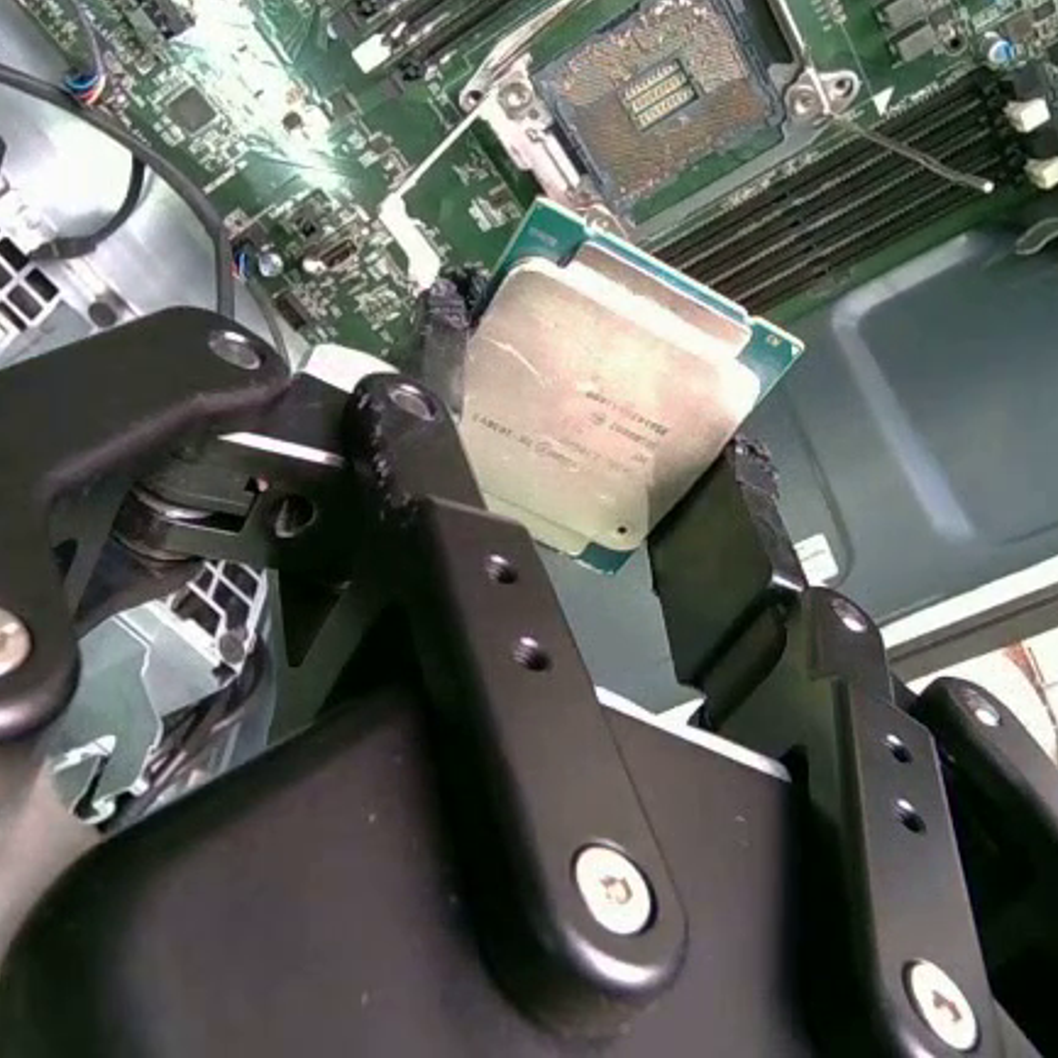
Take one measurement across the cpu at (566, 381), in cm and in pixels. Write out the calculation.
Actual span ~ 4.3 cm
Opposite edges: (469, 326), (709, 463)
Span in the image = sqrt((709 - 469)**2 + (463 - 326)**2) = 276 px
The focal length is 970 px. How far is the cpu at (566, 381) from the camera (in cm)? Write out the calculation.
Depth = focal length * actual span / span in the image = 970 * 4.3 / 276 = 15.1 cm
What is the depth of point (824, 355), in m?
0.310
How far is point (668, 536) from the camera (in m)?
0.153
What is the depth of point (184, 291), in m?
0.345
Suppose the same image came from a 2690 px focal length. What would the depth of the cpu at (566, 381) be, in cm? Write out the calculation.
Depth = focal length * actual span / span in the image = 2690 * 4.3 / 276 = 41.9 cm
